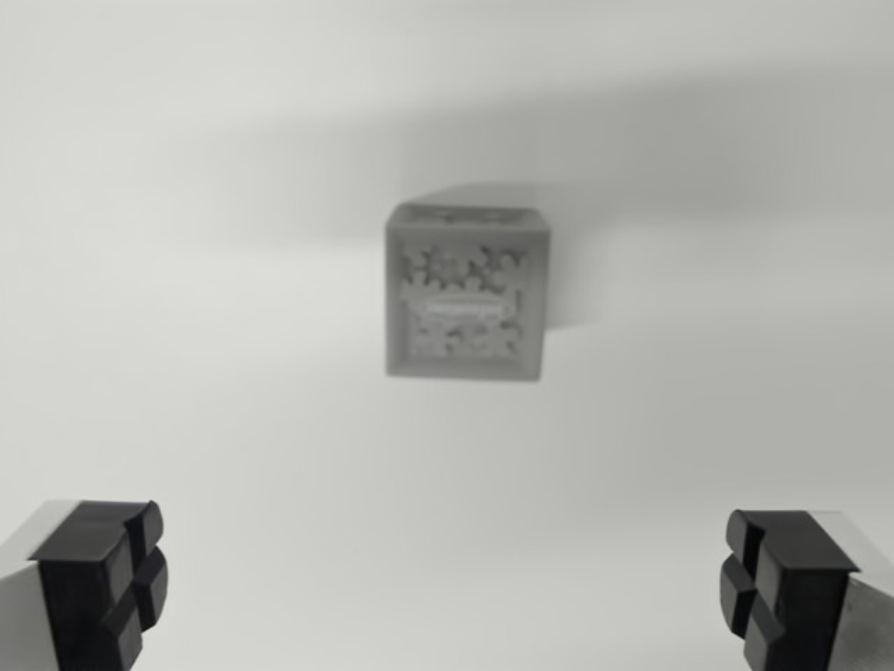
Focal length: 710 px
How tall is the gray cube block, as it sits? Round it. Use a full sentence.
As it sits, the gray cube block is 0.05 m tall.

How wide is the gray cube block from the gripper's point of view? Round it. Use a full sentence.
The gray cube block has a width of 0.05 m.

